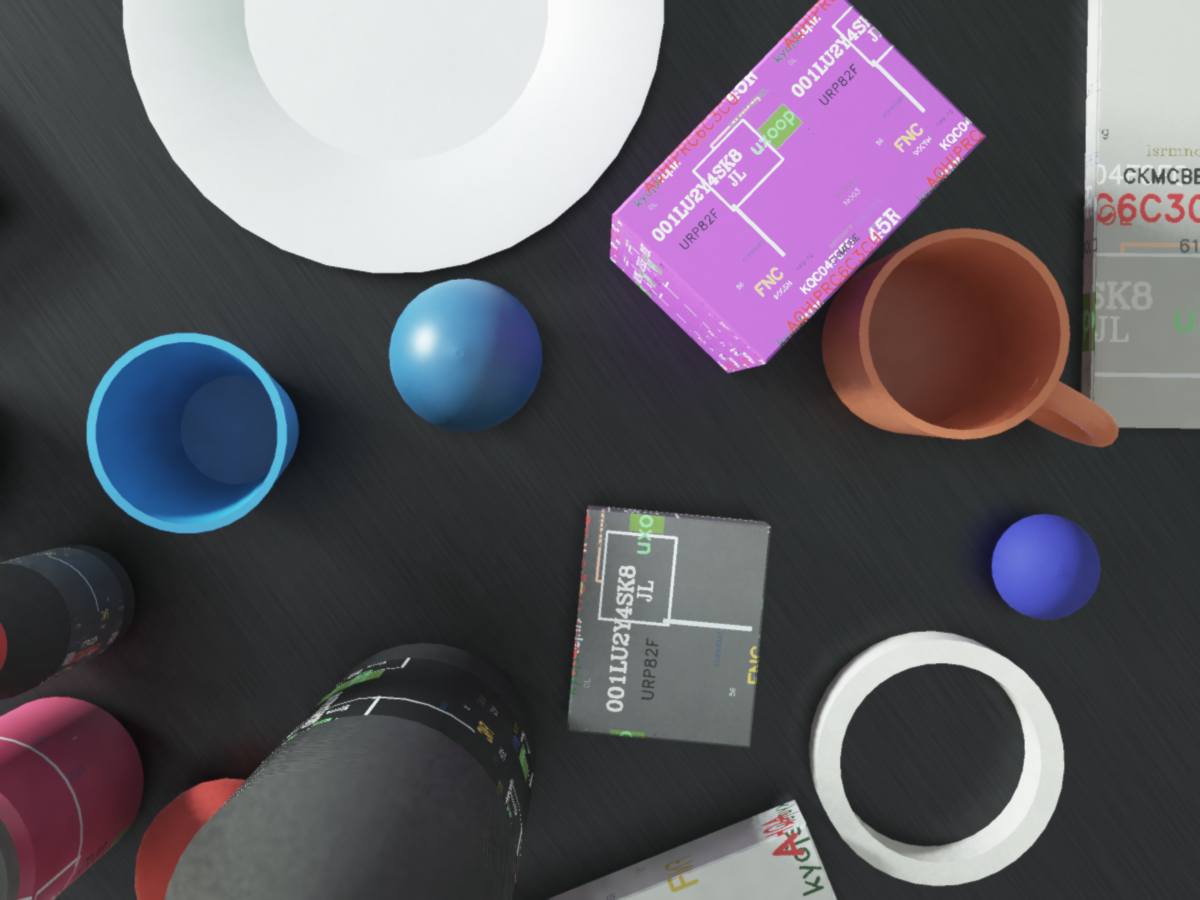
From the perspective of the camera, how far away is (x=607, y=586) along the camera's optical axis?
0.646m

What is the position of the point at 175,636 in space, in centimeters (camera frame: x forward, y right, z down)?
(67.5, -16.6, 7.3)

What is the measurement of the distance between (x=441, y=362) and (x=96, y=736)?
191 mm

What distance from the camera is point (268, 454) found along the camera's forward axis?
2.195 ft

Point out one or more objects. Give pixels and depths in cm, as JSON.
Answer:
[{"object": "mug", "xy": [957, 343], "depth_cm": 66.7}, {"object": "cup", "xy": [189, 432], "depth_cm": 66.9}]

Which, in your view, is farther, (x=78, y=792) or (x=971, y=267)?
(x=971, y=267)

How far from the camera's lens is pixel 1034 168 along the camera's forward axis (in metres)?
0.669

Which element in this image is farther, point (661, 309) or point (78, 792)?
point (661, 309)

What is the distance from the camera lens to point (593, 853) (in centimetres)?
67.7

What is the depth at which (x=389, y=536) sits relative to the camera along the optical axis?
0.674m

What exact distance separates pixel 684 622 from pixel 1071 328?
7.48 inches

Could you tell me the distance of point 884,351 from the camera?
2.190ft

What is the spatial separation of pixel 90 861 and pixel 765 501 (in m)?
0.283

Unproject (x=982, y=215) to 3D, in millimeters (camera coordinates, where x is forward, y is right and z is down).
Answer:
(670, 148, -91)

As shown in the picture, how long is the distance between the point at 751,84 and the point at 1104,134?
0.204m

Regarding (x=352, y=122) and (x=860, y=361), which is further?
(x=352, y=122)

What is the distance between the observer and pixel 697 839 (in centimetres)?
67.5

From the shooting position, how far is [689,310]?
1.888 feet
